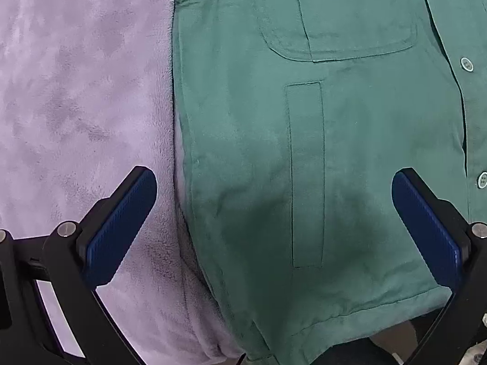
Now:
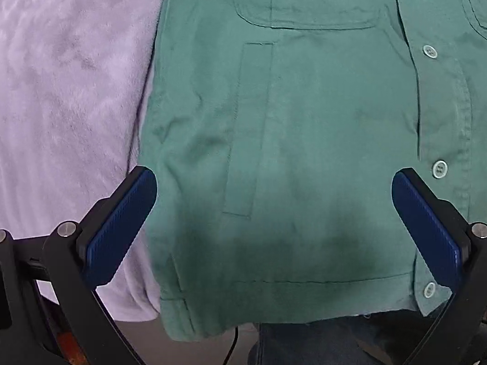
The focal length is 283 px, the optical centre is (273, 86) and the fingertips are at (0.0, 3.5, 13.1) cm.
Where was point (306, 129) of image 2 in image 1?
[367, 172]
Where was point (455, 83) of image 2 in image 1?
out of view
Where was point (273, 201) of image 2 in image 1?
[342, 247]
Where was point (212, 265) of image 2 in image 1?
[292, 316]
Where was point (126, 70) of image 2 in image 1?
[147, 135]
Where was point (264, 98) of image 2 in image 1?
[320, 147]
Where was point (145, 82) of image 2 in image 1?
[173, 146]
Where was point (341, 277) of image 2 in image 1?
[408, 294]
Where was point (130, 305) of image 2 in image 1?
[201, 360]
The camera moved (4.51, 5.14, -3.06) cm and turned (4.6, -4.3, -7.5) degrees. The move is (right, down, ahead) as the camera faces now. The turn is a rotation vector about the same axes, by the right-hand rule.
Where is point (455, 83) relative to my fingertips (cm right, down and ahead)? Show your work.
Match in image 1: out of view, so can't triangulate
Depth ≈ 20.9 cm
Right of the camera ≈ 15.8 cm
Down from the camera ≈ -0.3 cm
Offset = (right, down, depth) − fingertips = (15.8, -0.3, 20.9) − (0.0, 3.5, 13.1) = (15.8, -3.8, 7.8) cm
Between the fingers? no
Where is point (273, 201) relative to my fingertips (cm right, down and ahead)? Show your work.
Match in image 1: (342, 247)
Lens distortion: too large to triangulate
Depth ≈ 17.9 cm
Right of the camera ≈ 0.0 cm
Down from the camera ≈ 7.7 cm
Offset = (right, down, depth) − fingertips = (0.0, 7.7, 17.9) − (0.0, 3.5, 13.1) = (0.0, 4.2, 4.8) cm
Between the fingers? no
